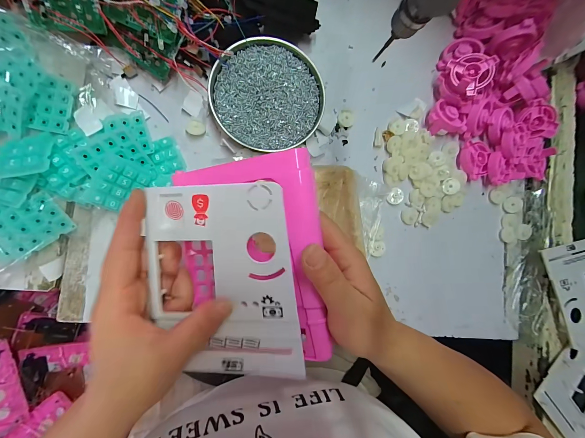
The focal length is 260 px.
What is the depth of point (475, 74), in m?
0.33
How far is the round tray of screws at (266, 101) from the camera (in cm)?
32.3
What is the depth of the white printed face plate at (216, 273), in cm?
19.1
